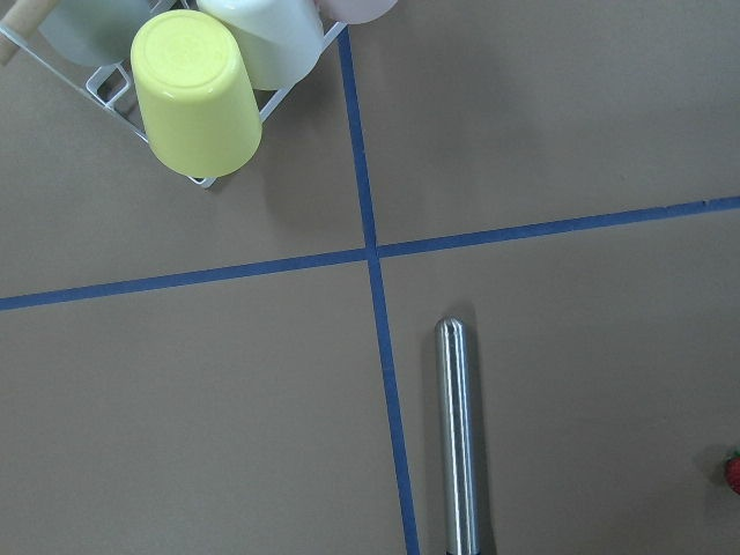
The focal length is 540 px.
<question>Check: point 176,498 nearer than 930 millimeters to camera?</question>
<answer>Yep</answer>
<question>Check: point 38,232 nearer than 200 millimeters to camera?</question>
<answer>Nope</answer>
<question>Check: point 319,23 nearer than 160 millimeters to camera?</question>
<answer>Nope</answer>
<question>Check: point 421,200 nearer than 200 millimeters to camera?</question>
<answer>Nope</answer>
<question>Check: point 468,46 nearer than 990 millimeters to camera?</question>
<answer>Yep</answer>
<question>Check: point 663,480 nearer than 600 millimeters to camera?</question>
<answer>Yep</answer>
